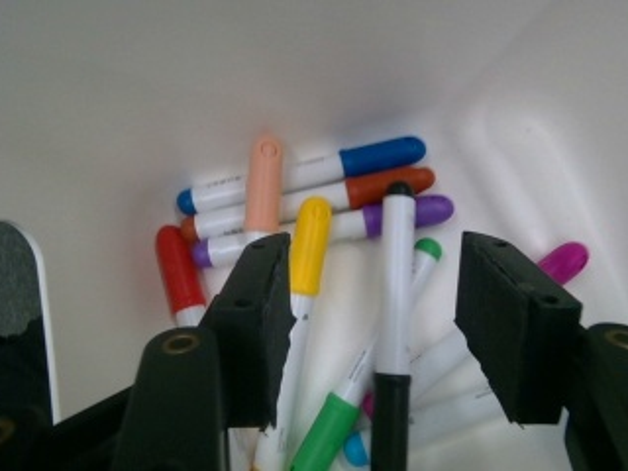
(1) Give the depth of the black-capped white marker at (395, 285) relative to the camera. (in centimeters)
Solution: About 19.4 centimeters.
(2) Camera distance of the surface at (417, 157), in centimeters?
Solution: The camera is 22.5 centimeters from the surface at (417, 157).
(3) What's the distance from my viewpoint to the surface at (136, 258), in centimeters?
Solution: The depth is 20.6 centimeters.
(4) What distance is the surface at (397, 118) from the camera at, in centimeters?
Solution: Roughly 22.5 centimeters from the viewpoint.
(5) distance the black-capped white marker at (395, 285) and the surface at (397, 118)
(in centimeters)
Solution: Looks like 9.1 centimeters.
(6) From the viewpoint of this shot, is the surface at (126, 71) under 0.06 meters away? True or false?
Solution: False
